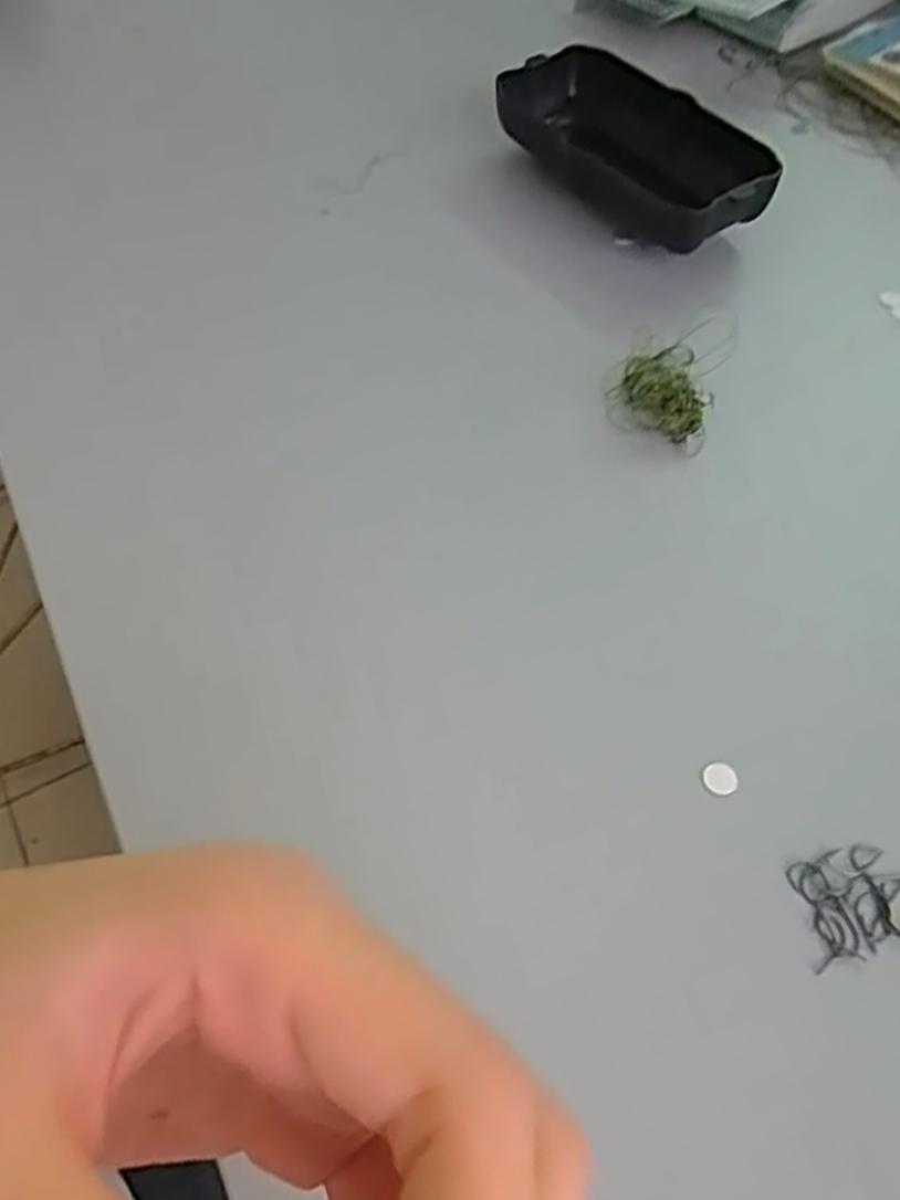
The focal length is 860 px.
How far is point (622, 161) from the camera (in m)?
0.30
